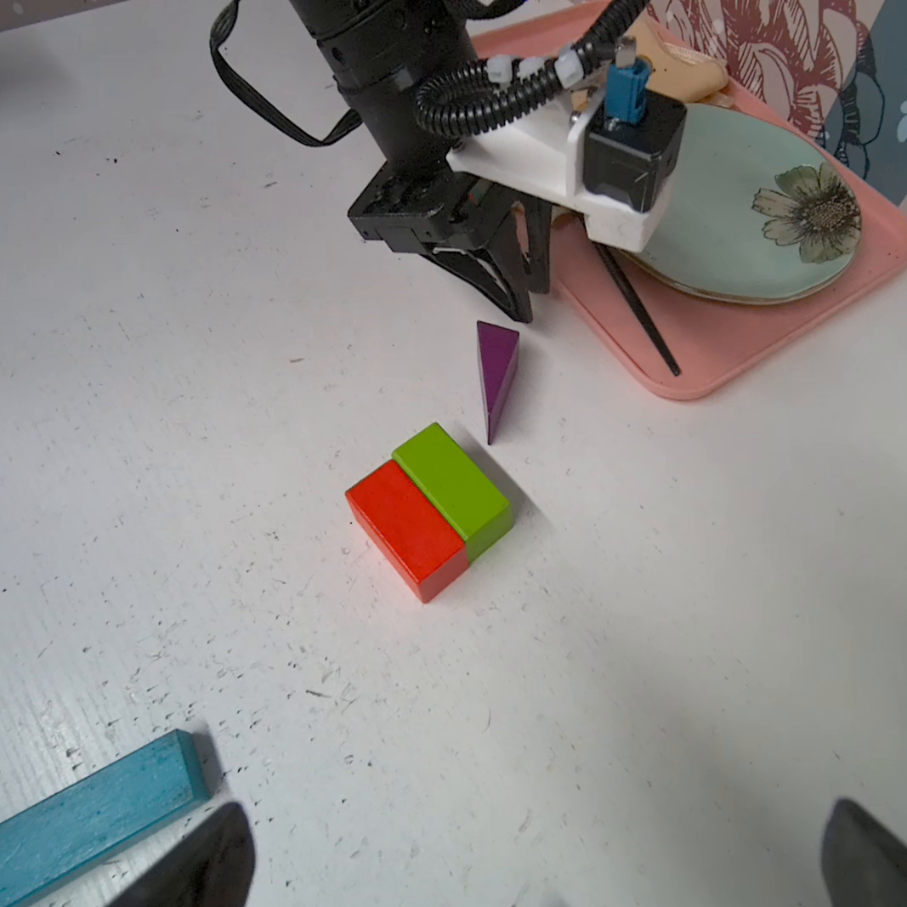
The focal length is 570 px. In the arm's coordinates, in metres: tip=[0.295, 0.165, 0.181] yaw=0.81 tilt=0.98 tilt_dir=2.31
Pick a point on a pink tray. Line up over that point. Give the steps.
Pink tray: at (722, 337)
Where the gripper would land: (498, 842)
Error right in the picture ≈ 0.135 m
Error up in the picture ≈ 0.272 m
Picture right, in the arm's axes = (cos(yaw), sin(yaw)) = (cos(0.81), sin(0.81)) = (0.689, 0.724)
Picture up, in the arm's axes = (-sin(yaw), cos(yaw)) = (-0.724, 0.689)
Move = error right × picture right + error up × picture up = 0.135 × (0.689, 0.724) + 0.272 × (-0.724, 0.689) = (-0.104, 0.285) m
Goal = tip + move = (0.295, 0.165) + (-0.104, 0.285) = (0.191, 0.450) m
Distance to move = √((-0.104)² + 0.285²) = 0.303 m
Already lined up (within 0.02 m)? 0.303 ≥ 0.02, so no
